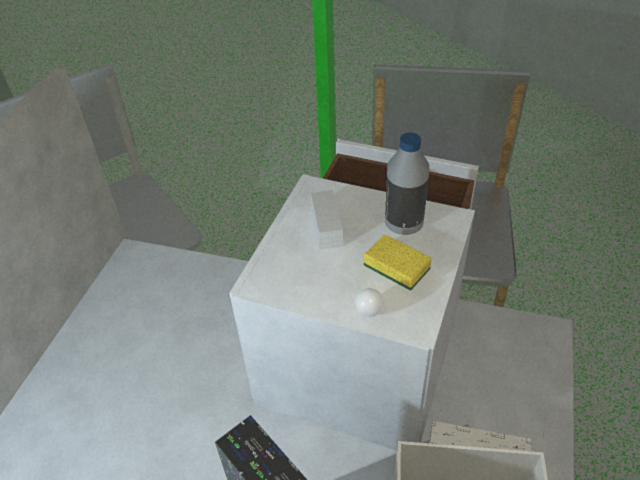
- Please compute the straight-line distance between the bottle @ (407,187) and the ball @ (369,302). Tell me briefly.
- 0.187 metres
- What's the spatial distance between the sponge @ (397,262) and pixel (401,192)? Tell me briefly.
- approx 0.105 metres
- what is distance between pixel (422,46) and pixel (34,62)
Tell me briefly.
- Around 2.216 metres, point to point.
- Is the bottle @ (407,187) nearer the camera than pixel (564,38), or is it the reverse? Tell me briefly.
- Closer: the bottle @ (407,187)
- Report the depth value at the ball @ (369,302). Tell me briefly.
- It's about 0.842 metres away.
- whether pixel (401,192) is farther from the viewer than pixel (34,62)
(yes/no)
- No.
